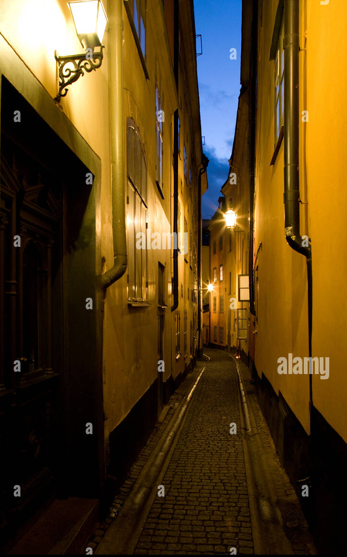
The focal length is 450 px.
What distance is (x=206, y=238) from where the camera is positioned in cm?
5149

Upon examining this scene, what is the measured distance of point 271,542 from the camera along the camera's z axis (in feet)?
15.2

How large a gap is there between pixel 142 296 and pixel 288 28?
184 inches

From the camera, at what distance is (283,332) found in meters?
7.21

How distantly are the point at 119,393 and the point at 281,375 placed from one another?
270 centimetres

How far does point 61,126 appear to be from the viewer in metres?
3.68

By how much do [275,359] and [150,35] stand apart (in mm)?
7072

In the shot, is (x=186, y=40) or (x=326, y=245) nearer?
(x=326, y=245)

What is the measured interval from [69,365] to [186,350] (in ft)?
48.1

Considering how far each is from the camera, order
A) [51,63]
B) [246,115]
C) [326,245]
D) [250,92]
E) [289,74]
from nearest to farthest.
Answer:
[51,63] < [326,245] < [289,74] < [250,92] < [246,115]

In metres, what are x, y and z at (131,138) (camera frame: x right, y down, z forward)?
(-0.66, -2.17, 6.89)

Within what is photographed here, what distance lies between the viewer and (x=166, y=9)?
39.5 feet

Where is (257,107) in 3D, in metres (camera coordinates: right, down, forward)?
(2.64, -5.35, 13.92)

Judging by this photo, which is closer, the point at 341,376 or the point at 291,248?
the point at 341,376

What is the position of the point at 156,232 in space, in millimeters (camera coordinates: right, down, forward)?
(-390, -1062, 10339)

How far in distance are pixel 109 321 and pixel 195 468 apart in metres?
3.03

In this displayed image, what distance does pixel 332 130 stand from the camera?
3936mm

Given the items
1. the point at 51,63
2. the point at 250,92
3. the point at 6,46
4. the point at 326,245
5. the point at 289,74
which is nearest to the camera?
the point at 6,46

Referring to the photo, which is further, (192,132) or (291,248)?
(192,132)

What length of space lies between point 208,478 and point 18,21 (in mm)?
5981

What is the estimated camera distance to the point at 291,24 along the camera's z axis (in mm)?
5539

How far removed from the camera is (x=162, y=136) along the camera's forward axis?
11656 mm

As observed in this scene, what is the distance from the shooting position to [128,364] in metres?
6.60
